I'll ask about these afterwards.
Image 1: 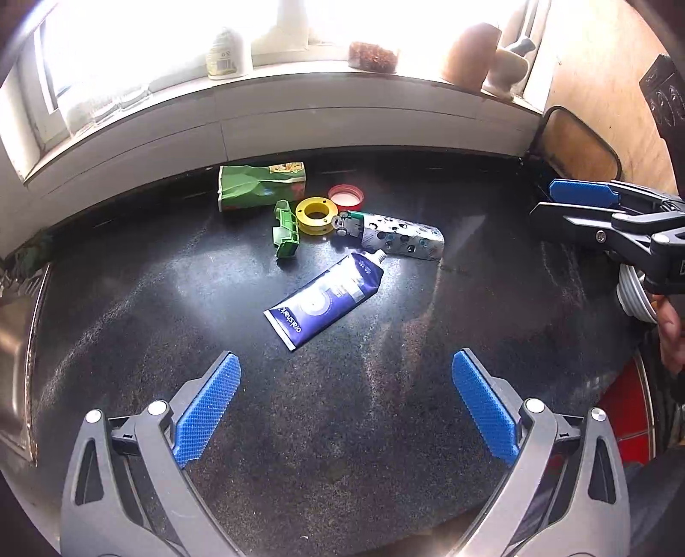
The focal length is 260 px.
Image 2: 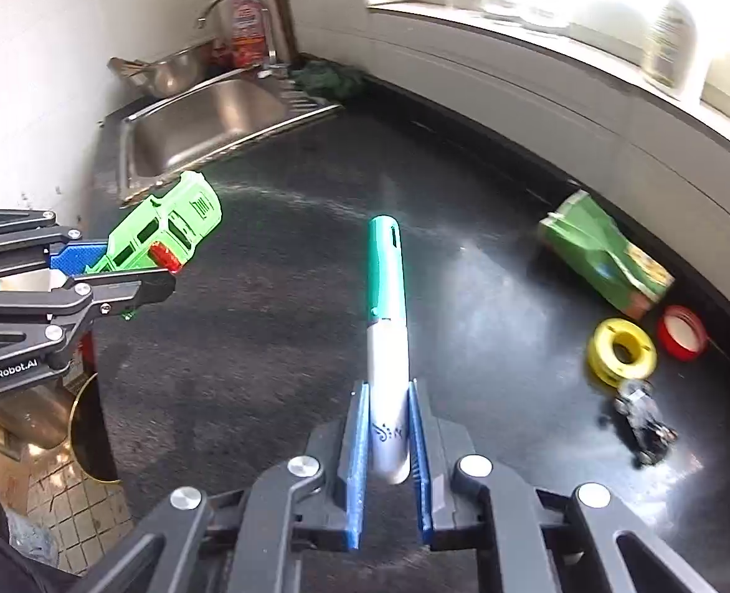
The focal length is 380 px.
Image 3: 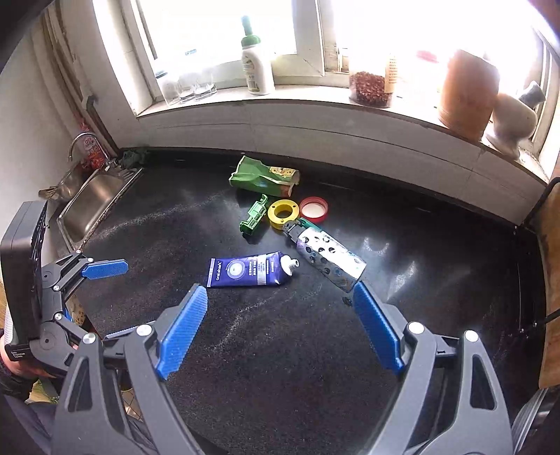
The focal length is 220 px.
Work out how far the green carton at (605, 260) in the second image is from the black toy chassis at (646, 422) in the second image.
14.6 cm
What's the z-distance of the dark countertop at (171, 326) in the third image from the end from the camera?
25.5 cm
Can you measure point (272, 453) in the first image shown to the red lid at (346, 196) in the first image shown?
33.8 cm
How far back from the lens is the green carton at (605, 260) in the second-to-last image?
28.8 cm
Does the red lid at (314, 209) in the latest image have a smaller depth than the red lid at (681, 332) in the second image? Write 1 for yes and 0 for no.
0
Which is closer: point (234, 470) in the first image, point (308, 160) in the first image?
point (234, 470) in the first image
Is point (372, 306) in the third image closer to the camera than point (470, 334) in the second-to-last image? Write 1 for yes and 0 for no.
1
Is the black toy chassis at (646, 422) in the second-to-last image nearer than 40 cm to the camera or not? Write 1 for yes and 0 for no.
1
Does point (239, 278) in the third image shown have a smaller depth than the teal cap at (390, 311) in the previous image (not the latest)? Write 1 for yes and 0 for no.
0
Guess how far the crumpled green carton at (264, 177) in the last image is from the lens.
40.4 cm
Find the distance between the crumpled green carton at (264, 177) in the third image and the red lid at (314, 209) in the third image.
11.4 cm
